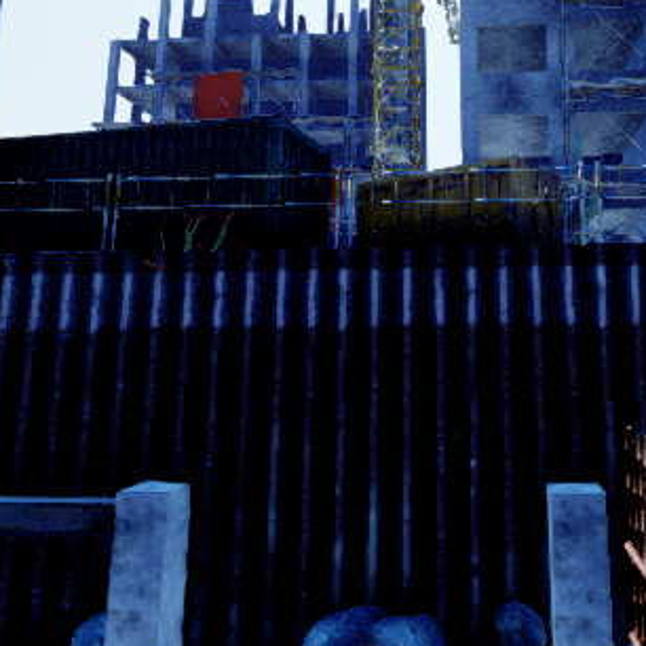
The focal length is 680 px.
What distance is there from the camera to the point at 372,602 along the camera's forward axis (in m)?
10.5

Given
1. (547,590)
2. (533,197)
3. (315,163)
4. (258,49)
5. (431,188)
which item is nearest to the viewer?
(547,590)

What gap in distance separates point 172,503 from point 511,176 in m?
7.01

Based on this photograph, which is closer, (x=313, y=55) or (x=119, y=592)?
(x=119, y=592)

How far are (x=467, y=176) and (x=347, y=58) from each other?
49404 millimetres

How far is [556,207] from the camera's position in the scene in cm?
1204

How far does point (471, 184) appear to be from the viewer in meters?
11.7

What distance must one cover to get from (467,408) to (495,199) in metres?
3.32

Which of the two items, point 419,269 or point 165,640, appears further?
point 419,269

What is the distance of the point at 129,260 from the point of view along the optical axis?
38.3 feet

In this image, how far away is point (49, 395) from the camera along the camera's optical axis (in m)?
12.0

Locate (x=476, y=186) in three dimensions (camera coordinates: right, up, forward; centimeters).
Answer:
(273, 245, 1159)

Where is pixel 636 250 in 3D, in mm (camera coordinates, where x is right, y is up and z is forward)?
(4790, 1098, 9637)

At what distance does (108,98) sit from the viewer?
2251 inches

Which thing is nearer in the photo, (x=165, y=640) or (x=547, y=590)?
(x=165, y=640)

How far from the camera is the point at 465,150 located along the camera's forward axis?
25973 mm

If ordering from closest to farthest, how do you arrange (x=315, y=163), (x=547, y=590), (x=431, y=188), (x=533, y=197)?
(x=547, y=590) < (x=533, y=197) < (x=431, y=188) < (x=315, y=163)

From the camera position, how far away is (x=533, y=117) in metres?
27.0

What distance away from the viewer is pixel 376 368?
34.8 ft

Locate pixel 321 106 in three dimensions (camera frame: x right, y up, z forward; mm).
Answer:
(-50, 18753, 57017)

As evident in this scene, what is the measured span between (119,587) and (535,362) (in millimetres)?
5970

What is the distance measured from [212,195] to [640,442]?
1071cm

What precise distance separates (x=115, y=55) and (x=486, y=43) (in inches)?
1524
